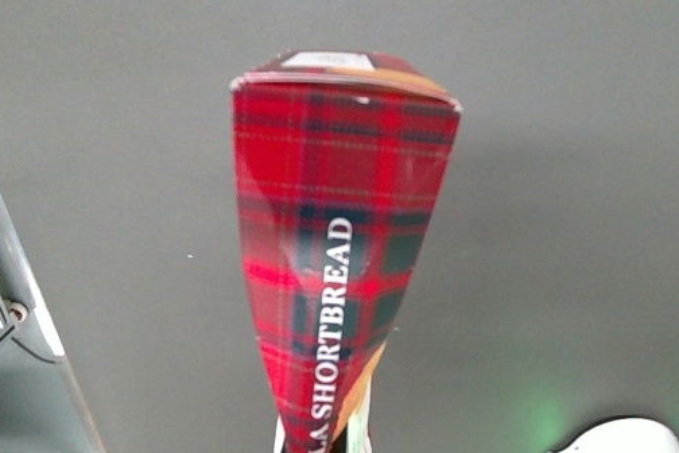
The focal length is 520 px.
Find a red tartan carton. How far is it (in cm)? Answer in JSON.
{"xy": [344, 134], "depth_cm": 9.0}
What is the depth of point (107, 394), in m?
0.652
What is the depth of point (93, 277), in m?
0.576
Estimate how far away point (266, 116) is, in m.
0.091
